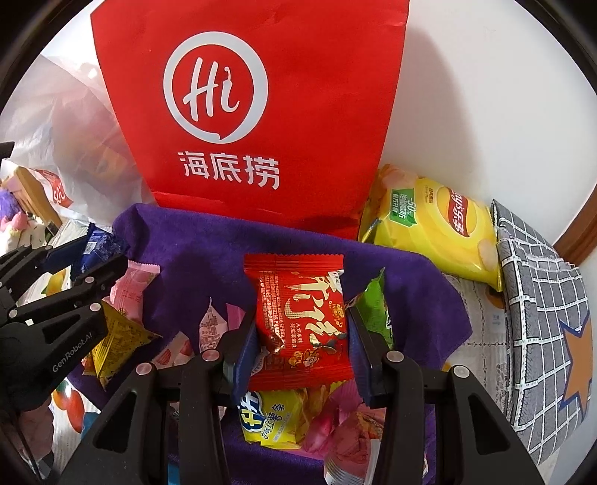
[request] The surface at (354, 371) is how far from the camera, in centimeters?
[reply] 8.6 centimeters.
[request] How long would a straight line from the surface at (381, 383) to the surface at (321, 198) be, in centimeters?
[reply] 13.1 centimeters.
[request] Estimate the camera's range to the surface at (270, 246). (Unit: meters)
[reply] 0.209 meters.
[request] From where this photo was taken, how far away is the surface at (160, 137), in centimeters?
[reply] 14.8 centimeters.
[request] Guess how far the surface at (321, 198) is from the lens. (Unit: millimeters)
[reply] 165 millimeters.
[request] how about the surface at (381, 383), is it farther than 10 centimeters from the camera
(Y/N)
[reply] N.
